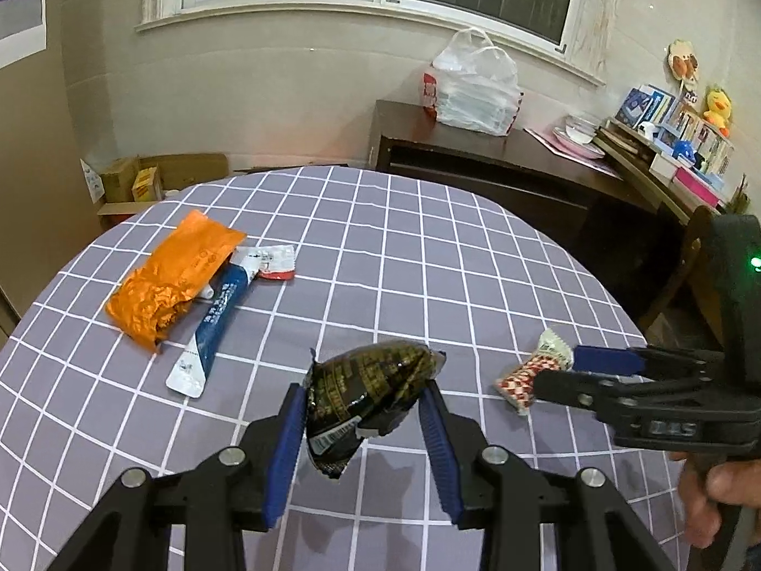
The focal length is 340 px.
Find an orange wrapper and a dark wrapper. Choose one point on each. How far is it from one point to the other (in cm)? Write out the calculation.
Orange wrapper: pixel (157, 292), depth ~ 18.1 cm
Dark wrapper: pixel (362, 391), depth ~ 10.7 cm
Offset across the image ~ 13.0 cm
Depth offset = 18.1 - 10.7 = 7.4 cm
Straight-line distance = sqrt(offset across the image**2 + depth offset**2) = sqrt(13.0**2 + 7.4**2) = 15.0 cm
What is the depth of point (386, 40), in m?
0.79
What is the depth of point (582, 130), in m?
0.86
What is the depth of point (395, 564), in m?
0.12
